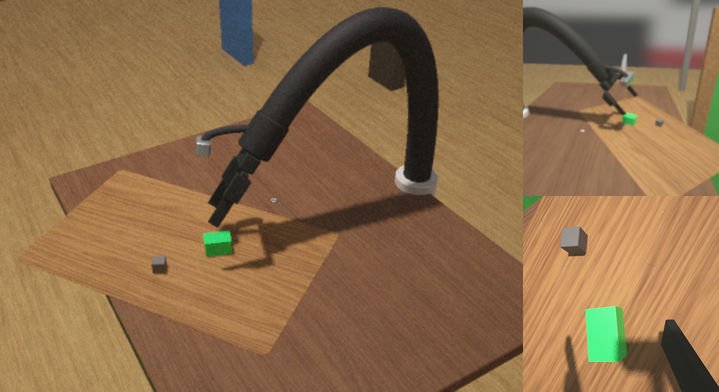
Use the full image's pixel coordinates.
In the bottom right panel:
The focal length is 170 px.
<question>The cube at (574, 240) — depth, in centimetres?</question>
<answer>18.7 cm</answer>
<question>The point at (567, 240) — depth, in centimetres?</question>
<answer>18.9 cm</answer>
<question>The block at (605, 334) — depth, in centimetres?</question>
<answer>15.6 cm</answer>
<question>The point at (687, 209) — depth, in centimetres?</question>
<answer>18.8 cm</answer>
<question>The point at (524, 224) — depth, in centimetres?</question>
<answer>23.9 cm</answer>
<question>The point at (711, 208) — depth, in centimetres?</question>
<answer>18.3 cm</answer>
